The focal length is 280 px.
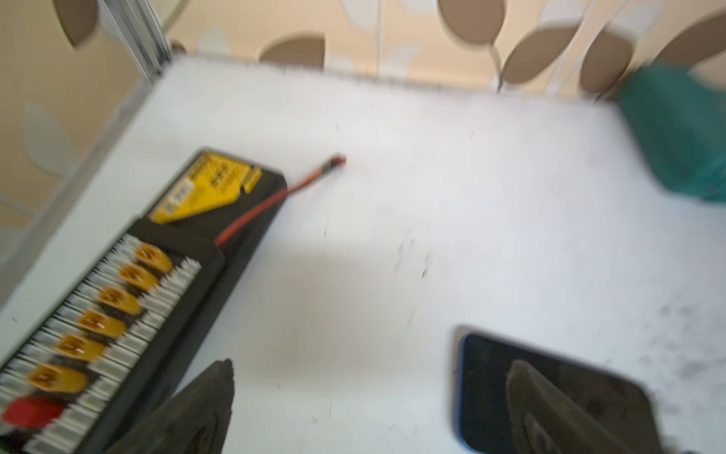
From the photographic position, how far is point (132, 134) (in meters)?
0.305

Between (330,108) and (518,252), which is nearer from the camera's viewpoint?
(518,252)

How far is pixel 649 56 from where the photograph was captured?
1.239 ft

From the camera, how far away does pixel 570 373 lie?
0.681 ft

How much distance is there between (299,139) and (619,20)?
1.434 feet

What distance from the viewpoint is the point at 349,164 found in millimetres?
302

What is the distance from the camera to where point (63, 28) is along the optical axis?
0.283 m

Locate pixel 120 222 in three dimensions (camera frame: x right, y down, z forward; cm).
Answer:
(-21.5, -0.4, 25.2)

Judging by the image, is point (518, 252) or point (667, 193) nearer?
point (518, 252)

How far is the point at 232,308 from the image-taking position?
8.67 inches

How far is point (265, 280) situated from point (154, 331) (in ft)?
0.260

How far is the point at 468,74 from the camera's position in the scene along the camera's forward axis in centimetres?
40.7

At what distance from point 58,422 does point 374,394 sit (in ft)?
0.554

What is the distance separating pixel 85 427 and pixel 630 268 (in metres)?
0.419

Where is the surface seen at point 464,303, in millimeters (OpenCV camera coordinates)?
(86, 60, 235)

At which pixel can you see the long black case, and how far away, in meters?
[116, 299], 0.172 meters

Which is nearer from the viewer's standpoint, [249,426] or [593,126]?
[249,426]

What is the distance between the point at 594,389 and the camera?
0.667 ft
